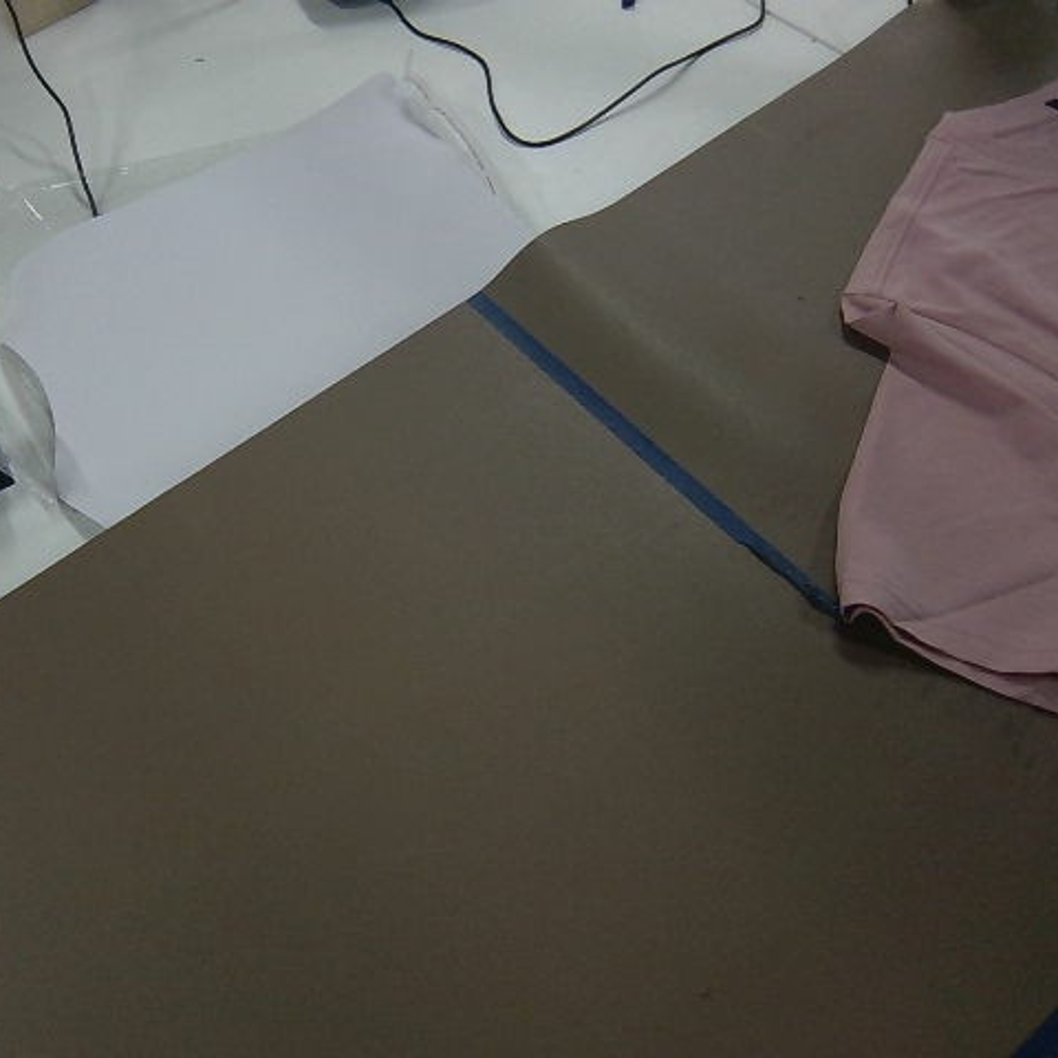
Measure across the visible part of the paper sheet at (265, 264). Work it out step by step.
Physical size: about 34.1 cm
Opposite edges: (51, 402), (456, 142)
Apparent size = sqrt((456 - 51)^2 + (402 - 142)^2) = 481 px
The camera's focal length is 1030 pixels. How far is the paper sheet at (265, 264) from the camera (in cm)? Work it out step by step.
Distance from the camera = focal length * physical size / apparent size = 1030 * 34.1 / 481 = 73.0 cm
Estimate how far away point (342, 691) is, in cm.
44.0
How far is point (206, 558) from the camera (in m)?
0.48
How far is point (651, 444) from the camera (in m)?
0.48
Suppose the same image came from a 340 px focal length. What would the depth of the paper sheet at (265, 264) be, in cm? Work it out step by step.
Distance from the camera = focal length * physical size / apparent size = 340 * 34.1 / 481 = 24.1 cm
